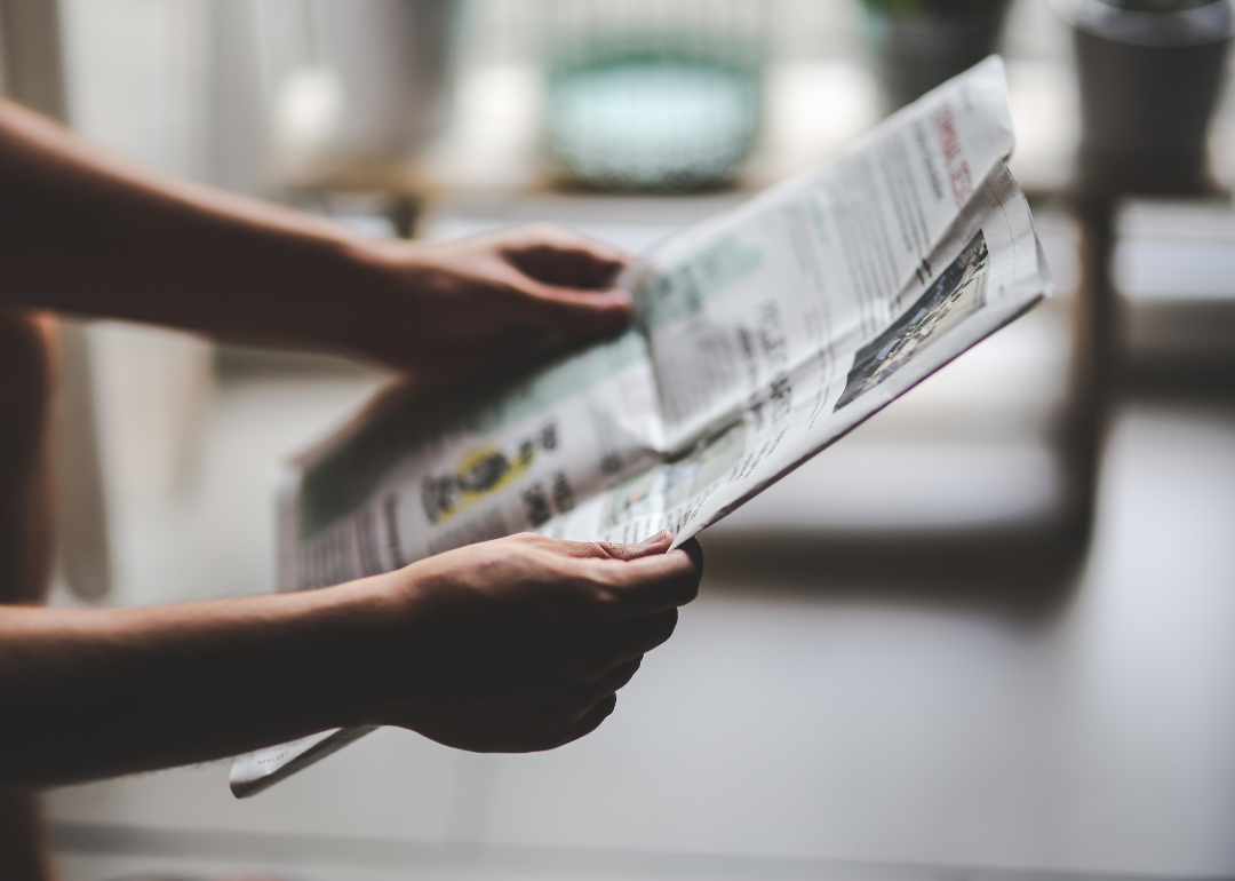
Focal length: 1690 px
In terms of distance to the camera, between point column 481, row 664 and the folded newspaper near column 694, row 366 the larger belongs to the folded newspaper near column 694, row 366.
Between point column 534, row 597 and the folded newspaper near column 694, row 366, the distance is 0.153 meters.
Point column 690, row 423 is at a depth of 0.634 meters.
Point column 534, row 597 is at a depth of 0.537 meters.
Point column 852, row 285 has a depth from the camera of 0.612 meters.
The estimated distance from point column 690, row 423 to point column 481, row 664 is 0.138 meters.
